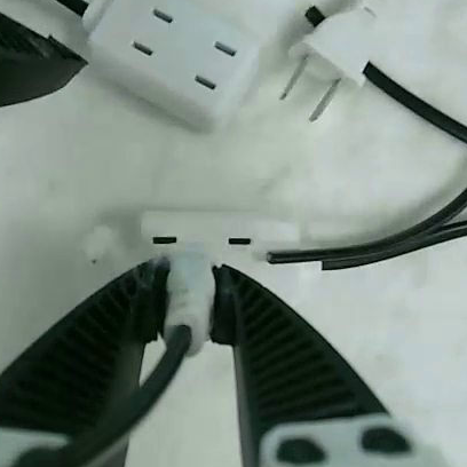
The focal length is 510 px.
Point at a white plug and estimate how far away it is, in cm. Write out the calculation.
Pixel: (189, 311)
Edge pixels: (167, 302), (213, 305)
Size in pixels = √((213 - 167)² + (305 - 302)²) = 46 px
True size ≈ 1.1 cm
Distance from the camera = focal length · true size / size in pixels = 510 · 1.1 / 46 = 12.2 cm
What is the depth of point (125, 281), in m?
0.123
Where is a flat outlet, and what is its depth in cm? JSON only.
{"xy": [215, 223], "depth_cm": 16.6}
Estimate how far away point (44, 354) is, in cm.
9.6
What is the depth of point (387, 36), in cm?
17.1
